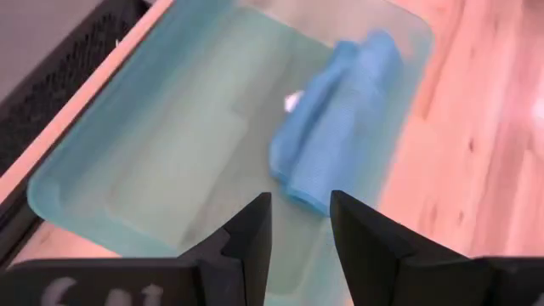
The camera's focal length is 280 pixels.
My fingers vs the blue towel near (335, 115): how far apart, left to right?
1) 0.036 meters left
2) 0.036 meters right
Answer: 2) 0.036 meters right
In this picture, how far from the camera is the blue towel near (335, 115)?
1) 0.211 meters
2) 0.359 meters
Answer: 1) 0.211 meters
